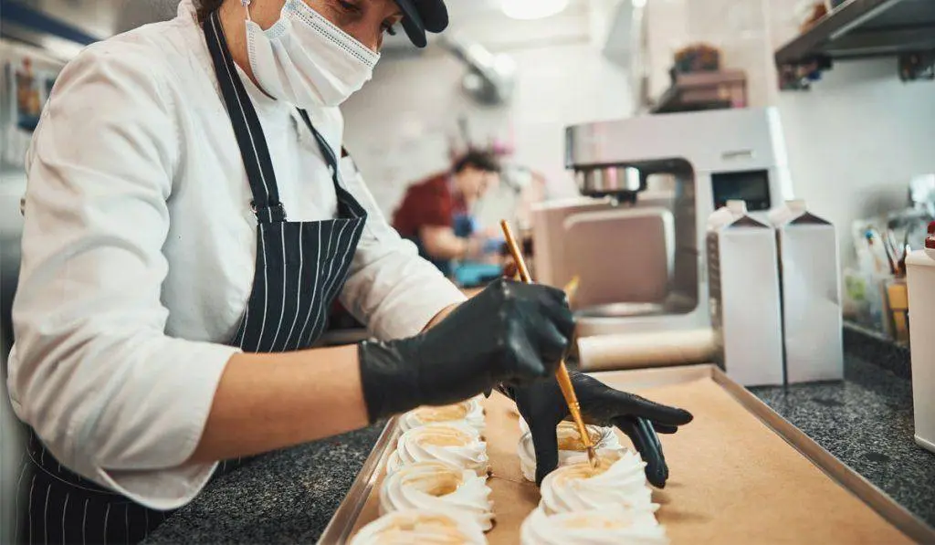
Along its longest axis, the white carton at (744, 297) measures 22.3 centimeters.
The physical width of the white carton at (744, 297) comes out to 8.2 centimeters.
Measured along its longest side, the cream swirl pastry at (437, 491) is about 8.8 centimeters.
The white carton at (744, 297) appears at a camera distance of 102.7 centimeters.
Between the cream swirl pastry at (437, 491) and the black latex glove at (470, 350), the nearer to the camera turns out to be the black latex glove.
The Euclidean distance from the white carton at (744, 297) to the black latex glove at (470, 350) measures 54.5 centimeters.
